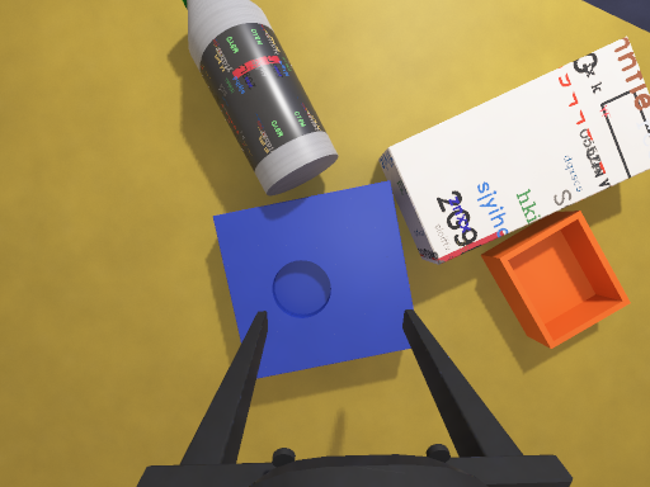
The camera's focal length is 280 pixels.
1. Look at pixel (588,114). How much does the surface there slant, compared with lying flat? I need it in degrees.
0°.
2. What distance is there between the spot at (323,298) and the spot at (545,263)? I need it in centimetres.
16.8 cm.
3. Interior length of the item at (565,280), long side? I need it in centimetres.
6.6 cm.
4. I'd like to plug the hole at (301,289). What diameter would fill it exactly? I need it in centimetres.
3.8 cm.
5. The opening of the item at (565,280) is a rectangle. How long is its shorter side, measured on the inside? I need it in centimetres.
5.4 cm.
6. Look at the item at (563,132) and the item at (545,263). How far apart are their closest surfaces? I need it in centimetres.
0.9 cm.
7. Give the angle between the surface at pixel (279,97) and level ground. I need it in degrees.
20°.
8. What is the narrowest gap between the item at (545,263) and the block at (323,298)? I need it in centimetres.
6.5 cm.
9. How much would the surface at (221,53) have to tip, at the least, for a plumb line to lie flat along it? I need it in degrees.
71°.
